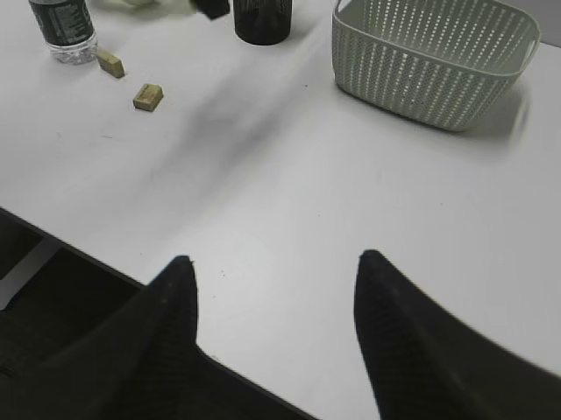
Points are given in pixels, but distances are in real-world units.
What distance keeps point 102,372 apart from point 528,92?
594 millimetres

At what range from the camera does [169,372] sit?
0.093 metres

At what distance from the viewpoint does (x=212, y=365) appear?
32.4 centimetres

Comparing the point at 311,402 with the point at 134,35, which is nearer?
the point at 311,402

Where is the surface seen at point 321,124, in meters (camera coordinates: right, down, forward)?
(0.044, -0.078, 0.485)

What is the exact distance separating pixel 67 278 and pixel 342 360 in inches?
39.23

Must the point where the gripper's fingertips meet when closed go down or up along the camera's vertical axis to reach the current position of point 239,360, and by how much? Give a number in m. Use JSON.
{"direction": "down", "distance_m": 0.100}

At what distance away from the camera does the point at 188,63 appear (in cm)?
54.1

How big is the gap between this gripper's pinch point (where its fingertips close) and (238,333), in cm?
23.4

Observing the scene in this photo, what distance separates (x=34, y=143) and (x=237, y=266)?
10.13 inches

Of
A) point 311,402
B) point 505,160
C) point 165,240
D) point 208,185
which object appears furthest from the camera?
point 505,160

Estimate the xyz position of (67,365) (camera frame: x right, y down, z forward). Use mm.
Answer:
(-34, 27, 69)

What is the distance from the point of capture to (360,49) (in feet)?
1.481

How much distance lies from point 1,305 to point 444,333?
1.236 meters

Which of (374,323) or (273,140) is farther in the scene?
(273,140)

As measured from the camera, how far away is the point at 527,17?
1.556 ft

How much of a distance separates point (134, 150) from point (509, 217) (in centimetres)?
37.9

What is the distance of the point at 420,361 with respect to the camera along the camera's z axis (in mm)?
75

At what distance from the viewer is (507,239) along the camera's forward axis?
0.400 m

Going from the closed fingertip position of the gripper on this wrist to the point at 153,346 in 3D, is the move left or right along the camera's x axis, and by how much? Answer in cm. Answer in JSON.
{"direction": "left", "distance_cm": 2.3}

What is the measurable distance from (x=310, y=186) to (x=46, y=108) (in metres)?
0.308

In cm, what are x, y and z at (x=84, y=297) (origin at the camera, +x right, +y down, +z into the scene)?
(-49.8, 26.0, 109.2)

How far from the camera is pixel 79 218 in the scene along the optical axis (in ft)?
1.299

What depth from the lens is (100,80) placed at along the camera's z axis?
51.5 cm

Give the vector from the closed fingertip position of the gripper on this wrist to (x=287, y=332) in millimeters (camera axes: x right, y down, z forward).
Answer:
(5, 84, 217)

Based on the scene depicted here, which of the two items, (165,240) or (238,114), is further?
(238,114)

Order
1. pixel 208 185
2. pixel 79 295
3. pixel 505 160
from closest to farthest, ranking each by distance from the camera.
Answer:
pixel 208 185 → pixel 505 160 → pixel 79 295
